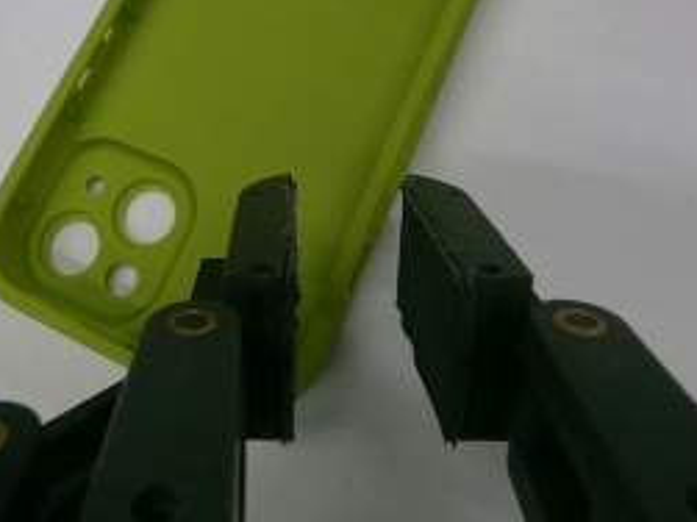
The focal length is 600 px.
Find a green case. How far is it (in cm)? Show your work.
Pixel: (259, 68)
Endpoints: (101, 16), (412, 145)
Apparent size = √((412 − 101)² + (145 − 16)²) = 337 px
Physical size ≈ 7.7 cm
Distance = focal length × physical size / apparent size = 600 × 7.7 / 337 = 13.7 cm
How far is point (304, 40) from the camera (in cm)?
13.8
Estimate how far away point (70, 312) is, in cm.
12.9
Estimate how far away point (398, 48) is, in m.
0.134
